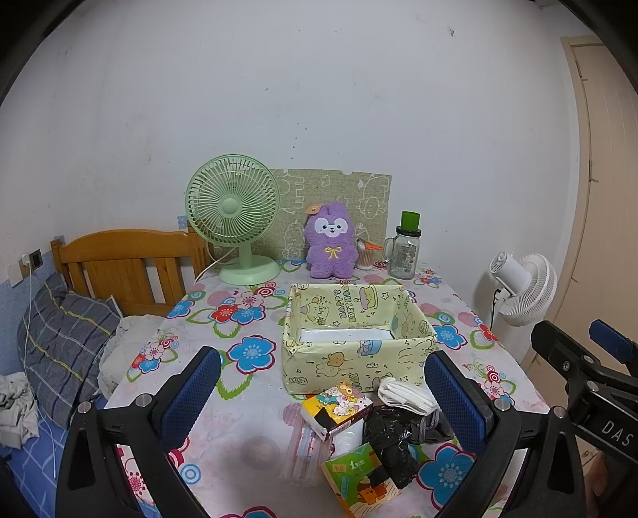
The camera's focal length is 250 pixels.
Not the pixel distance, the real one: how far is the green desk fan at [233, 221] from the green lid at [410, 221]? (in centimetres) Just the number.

44.3

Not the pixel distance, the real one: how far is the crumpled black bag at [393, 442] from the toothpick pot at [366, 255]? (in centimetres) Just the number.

55.2

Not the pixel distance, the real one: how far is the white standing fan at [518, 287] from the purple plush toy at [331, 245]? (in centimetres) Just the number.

67.8

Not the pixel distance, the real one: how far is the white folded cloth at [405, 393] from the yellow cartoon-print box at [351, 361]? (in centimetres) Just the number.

7.5

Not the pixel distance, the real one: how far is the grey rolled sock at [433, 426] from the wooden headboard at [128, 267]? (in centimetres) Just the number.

101.7

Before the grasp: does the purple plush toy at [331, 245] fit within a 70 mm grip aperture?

No.

